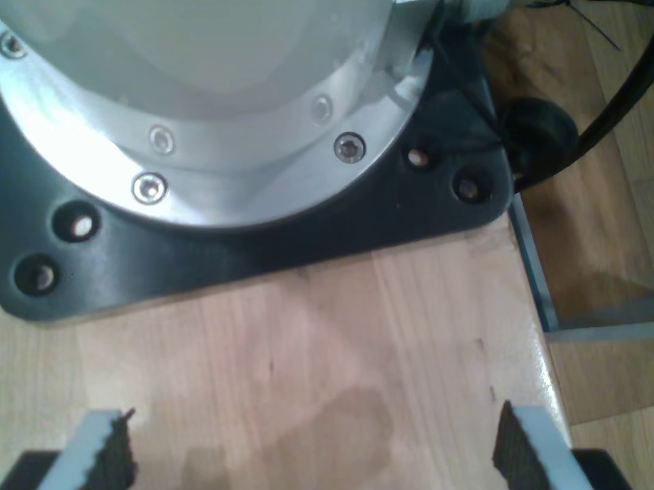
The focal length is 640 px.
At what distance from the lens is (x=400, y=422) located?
0.182 metres

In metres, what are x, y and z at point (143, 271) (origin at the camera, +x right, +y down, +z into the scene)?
(-0.051, 0.007, 0.180)

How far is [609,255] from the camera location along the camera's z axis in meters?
0.911

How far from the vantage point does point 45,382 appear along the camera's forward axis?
0.177 meters

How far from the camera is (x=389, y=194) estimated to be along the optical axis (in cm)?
17.3

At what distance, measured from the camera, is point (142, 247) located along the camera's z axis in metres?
0.170

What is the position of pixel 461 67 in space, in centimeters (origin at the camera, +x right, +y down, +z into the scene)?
(4.0, -5.3, 19.2)

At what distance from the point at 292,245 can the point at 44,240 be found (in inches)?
2.76

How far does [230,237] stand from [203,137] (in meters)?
0.052

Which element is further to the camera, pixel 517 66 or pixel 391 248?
pixel 517 66

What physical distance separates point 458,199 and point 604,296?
80.2 centimetres

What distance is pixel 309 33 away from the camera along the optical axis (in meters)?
0.090

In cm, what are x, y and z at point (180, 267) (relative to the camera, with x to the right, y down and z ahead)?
(-4.1, 0.6, 18.0)

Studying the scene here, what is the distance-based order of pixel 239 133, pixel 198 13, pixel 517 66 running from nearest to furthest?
pixel 198 13 < pixel 239 133 < pixel 517 66

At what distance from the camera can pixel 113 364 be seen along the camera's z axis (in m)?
0.179

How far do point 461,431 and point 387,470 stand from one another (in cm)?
2.4

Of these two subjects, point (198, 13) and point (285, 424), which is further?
point (285, 424)

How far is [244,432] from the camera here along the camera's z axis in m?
0.179

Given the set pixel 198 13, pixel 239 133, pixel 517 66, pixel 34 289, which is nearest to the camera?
pixel 198 13

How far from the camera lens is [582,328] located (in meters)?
0.605

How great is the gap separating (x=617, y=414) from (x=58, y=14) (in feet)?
3.091

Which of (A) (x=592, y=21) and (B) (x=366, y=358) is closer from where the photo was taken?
(B) (x=366, y=358)
